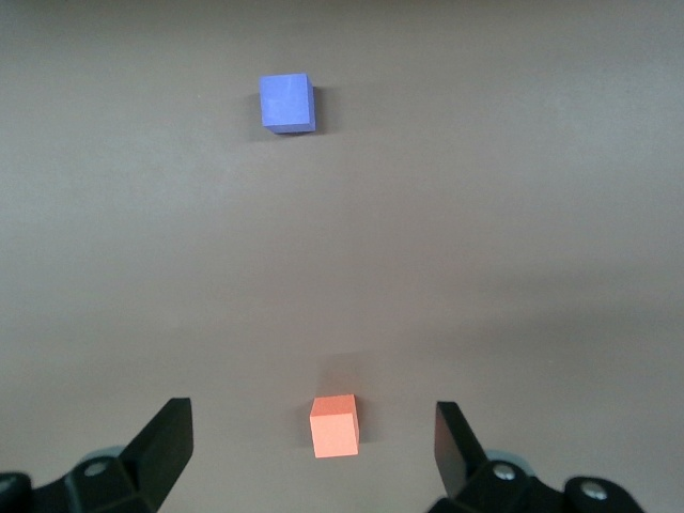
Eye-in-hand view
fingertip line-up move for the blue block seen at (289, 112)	left by 55 millimetres, then up by 198 millimetres
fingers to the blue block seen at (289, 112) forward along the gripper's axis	375 millimetres
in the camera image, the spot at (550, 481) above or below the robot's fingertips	below
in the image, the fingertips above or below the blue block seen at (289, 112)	below
